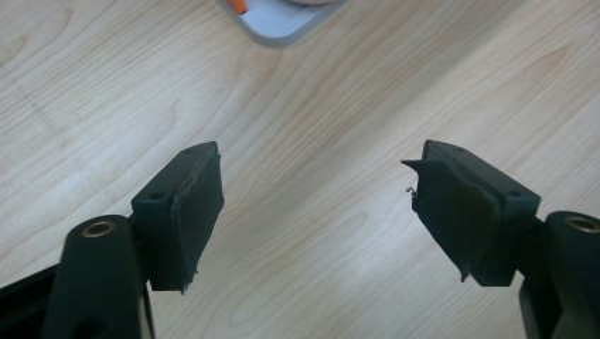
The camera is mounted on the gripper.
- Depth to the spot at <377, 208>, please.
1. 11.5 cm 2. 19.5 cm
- 2
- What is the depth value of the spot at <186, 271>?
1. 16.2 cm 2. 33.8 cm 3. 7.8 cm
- 3
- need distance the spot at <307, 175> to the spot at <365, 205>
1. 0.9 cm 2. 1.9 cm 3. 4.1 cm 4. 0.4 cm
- 3
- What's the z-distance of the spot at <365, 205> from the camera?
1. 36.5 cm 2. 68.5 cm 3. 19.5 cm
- 3
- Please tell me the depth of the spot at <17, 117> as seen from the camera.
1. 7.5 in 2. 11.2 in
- 1
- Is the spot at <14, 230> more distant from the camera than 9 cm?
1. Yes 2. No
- 1
